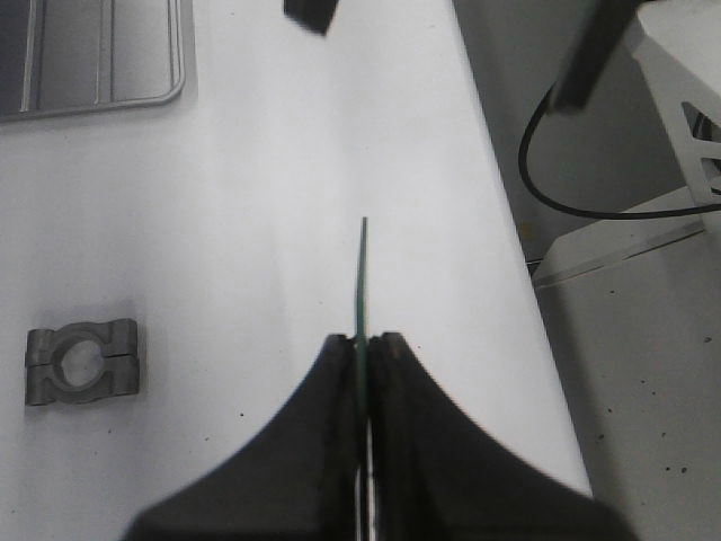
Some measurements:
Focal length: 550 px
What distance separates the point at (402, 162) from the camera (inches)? ~13 inches
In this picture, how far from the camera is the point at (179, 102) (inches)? ~14 inches
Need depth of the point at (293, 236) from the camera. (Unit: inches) ~12 inches
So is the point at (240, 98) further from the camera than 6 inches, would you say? yes
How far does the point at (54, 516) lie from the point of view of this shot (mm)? ~265 millimeters
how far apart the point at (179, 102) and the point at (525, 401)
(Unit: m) ~0.27 meters
